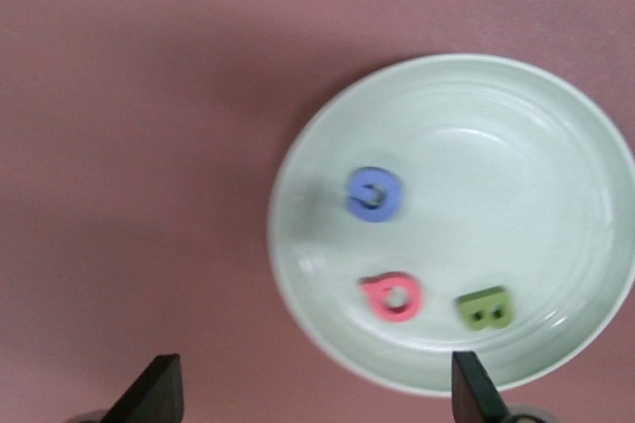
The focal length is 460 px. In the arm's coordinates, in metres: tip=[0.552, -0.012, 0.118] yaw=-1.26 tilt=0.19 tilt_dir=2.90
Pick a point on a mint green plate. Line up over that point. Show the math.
Mint green plate: at (523, 201)
Going straight down, the gripper lands at: (347, 238)
Offset right in the image: about 0.100 m
Offset up in the image: about 0.026 m
Image right, in the arm's axes = (cos(yaw), sin(yaw)) = (cos(-1.26), sin(-1.26)) = (0.306, -0.952)
Image up, in the arm's axes = (-sin(yaw), cos(yaw)) = (0.952, 0.306)
Move = offset right * image right + offset up * image up = 0.100 * (0.306, -0.952) + 0.026 * (0.952, 0.306) = (0.055, -0.087) m
Target = tip + move = (0.552, -0.012) + (0.055, -0.087) = (0.607, -0.099) m
Length of the move = sqrt(0.055^2 + (-0.087)^2) = 0.103 m
Lined up before moving (within 0.02 m)? 0.103 >= 0.02, so no
